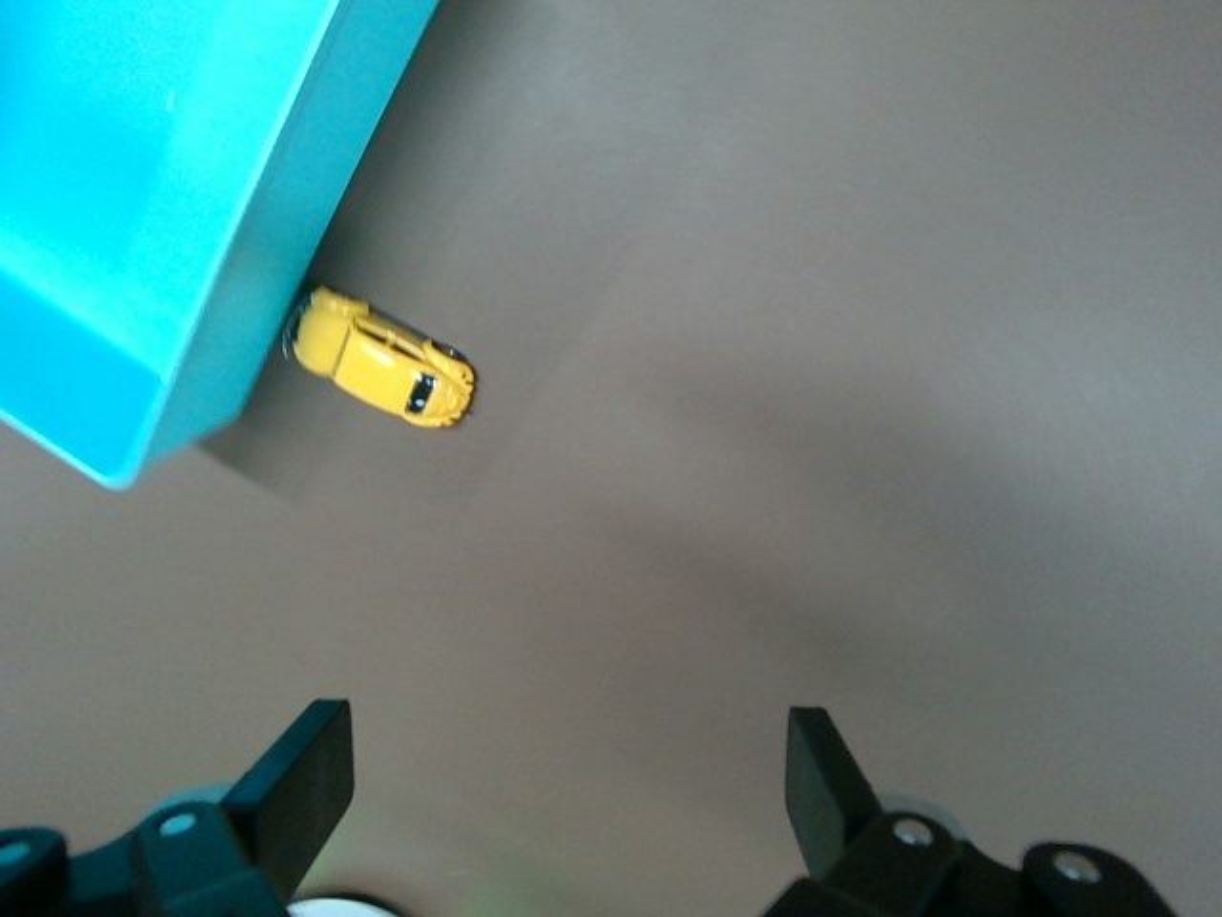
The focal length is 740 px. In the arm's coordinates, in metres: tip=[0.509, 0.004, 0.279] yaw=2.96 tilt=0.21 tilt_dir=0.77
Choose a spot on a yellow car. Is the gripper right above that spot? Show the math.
Yellow car: at (413, 377)
Where the gripper would land: (657, 448)
Offset right in the picture ≈ -0.134 m
Offset up in the picture ≈ 0.048 m
Picture right, in the arm's axes = (cos(yaw), sin(yaw)) = (cos(2.96), sin(2.96)) = (-0.984, 0.181)
Picture up, in the arm's axes = (-sin(yaw), cos(yaw)) = (-0.181, -0.984)
Move = offset right * picture right + offset up * picture up = -0.134 * (-0.984, 0.181) + 0.048 * (-0.181, -0.984) = (0.123, -0.071) m
Target = tip + move = (0.509, 0.004) + (0.123, -0.071) = (0.632, -0.067) m
Distance to move = sqrt(0.123^2 + (-0.071)^2) = 0.142 m
Lined up (within 0.02 m)? 0.142 >= 0.02, so no
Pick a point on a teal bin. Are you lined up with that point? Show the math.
Teal bin: at (184, 142)
Where the gripper would land: (657, 448)
Offset right in the picture ≈ -0.270 m
Offset up in the picture ≈ 0.180 m
Picture right, in the arm's axes = (cos(yaw), sin(yaw)) = (cos(2.96), sin(2.96)) = (-0.984, 0.181)
Picture up, in the arm's axes = (-sin(yaw), cos(yaw)) = (-0.181, -0.984)
Move = offset right * picture right + offset up * picture up = -0.270 * (-0.984, 0.181) + 0.180 * (-0.181, -0.984) = (0.233, -0.226) m
Target = tip + move = (0.509, 0.004) + (0.233, -0.226) = (0.742, -0.222) m
Distance to move = sqrt(0.233^2 + (-0.226)^2) = 0.325 m
Lined up (within 0.02 m)? 0.325 >= 0.02, so no
